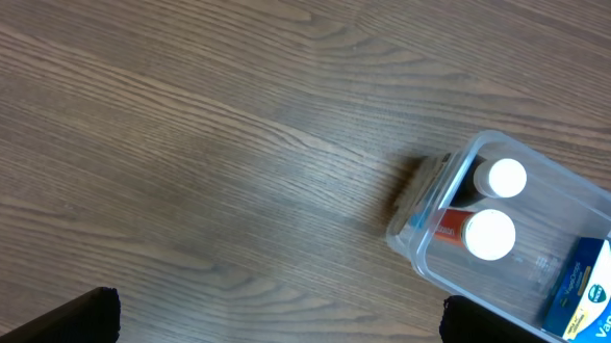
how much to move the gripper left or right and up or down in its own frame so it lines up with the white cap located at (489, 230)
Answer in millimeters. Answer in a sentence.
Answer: Go 141 millimetres right and 52 millimetres down.
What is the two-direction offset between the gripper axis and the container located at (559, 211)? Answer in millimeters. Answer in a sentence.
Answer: It's 315 millimetres right and 117 millimetres down.
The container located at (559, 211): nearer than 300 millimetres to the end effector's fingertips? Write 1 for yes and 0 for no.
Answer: 0
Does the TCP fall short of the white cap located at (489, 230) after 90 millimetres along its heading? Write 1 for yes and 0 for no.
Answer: 1
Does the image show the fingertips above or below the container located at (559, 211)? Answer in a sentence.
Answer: The fingertips appear below the container located at (559, 211) in the image.
